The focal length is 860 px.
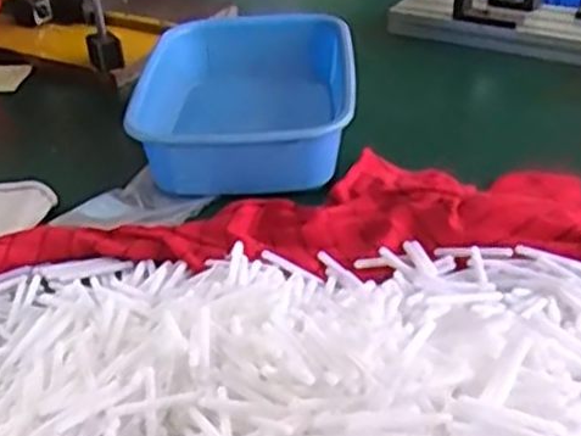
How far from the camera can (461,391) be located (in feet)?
1.615

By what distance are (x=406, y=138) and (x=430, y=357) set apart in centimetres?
62.3

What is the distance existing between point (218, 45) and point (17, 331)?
1.477 ft

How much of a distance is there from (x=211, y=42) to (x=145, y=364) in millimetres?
507

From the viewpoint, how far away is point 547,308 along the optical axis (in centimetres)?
57.7

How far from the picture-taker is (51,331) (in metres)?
0.583

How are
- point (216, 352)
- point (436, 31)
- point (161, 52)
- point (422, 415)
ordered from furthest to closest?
1. point (436, 31)
2. point (161, 52)
3. point (216, 352)
4. point (422, 415)

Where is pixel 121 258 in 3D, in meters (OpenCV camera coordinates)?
(-0.135, 0.033, 0.682)

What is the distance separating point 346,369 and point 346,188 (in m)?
0.282

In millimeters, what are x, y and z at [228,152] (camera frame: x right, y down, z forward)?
(-54, -56, 740)

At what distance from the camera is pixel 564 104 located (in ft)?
3.487

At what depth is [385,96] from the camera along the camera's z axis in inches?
42.38

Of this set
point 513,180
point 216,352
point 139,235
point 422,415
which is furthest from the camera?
point 513,180

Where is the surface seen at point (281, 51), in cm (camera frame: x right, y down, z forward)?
(-0.9, -18.4, 95.1)

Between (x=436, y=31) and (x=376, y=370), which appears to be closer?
(x=376, y=370)

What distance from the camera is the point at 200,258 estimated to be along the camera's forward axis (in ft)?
2.225

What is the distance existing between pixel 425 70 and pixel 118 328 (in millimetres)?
619

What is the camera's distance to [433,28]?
102.9 cm

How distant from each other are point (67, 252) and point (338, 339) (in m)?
0.268

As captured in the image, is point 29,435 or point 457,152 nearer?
point 29,435

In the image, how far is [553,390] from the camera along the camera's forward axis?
494 millimetres

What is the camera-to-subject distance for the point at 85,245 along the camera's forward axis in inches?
27.08

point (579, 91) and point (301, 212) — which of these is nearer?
point (301, 212)
